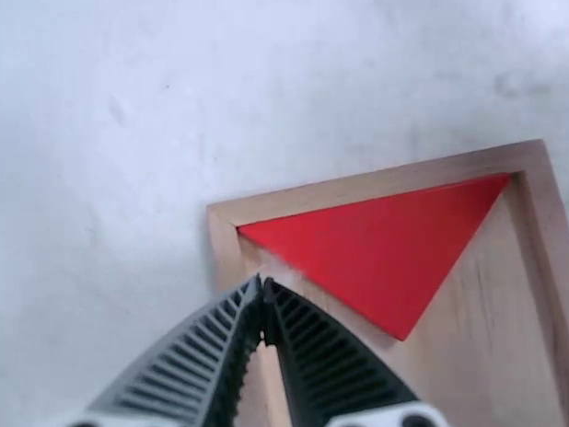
[request] Compare the depth of pixel (297, 252) and pixel (307, 388). Which is farther? Answer in a sentence.
[reply] Of the pair pixel (297, 252) and pixel (307, 388), the one farther out is pixel (297, 252).
[request] Which one is more in the foreground, pixel (87, 315) or pixel (271, 294)? Answer in a sentence.
[reply] Between pixel (87, 315) and pixel (271, 294), the lens is nearest to pixel (271, 294).
[request] How far back from the lens is pixel (272, 199)? Answer in a sentence.
[reply] The camera depth at pixel (272, 199) is 0.150m.
[request] Taking 0.3m as the threshold, is pixel (336, 27) beyond it from the camera?
[reply] no
